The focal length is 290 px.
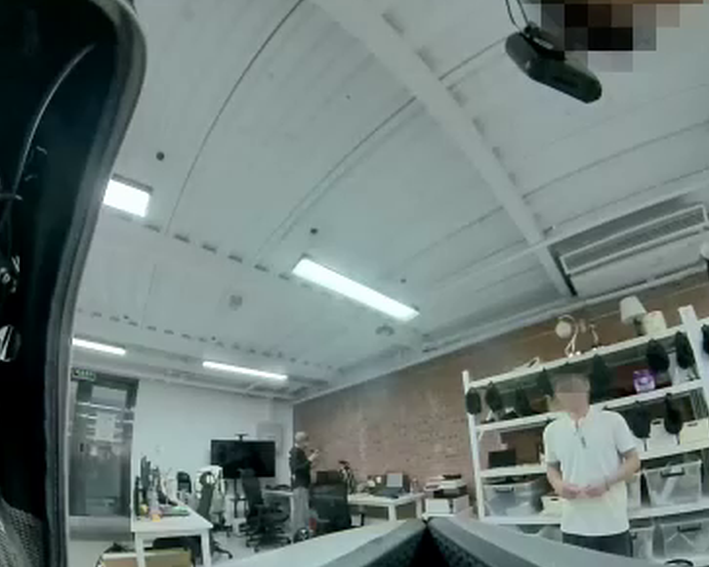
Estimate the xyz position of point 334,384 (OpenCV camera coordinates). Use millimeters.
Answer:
(-385, 1732, 5015)

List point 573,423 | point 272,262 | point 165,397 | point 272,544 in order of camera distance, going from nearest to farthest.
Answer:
1. point 573,423
2. point 272,262
3. point 272,544
4. point 165,397

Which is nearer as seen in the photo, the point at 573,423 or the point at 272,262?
the point at 573,423

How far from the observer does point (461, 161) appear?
178.5 cm

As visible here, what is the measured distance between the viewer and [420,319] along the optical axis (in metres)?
3.579

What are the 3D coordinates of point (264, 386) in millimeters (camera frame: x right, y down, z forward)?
(-1738, 1836, 5347)

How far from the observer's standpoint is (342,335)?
389.9 centimetres

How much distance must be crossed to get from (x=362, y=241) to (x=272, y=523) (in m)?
4.036

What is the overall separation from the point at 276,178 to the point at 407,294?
1.740 m

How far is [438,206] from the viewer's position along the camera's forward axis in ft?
6.934

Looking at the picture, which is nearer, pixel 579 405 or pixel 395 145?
pixel 579 405

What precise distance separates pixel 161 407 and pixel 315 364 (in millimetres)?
2654

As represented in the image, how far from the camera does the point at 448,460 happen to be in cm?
290.8

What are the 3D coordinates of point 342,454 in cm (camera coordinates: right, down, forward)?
(-29.2, 272.3, 428.8)

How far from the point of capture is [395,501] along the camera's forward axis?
2.633 m

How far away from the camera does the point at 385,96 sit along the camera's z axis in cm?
151.4

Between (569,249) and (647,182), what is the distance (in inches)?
32.63

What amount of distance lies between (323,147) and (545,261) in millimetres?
1886

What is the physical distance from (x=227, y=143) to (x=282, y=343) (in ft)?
9.532

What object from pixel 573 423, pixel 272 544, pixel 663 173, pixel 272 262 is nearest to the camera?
pixel 573 423

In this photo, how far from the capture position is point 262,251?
8.442 feet

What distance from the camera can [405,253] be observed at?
8.448ft

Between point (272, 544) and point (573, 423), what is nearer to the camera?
point (573, 423)
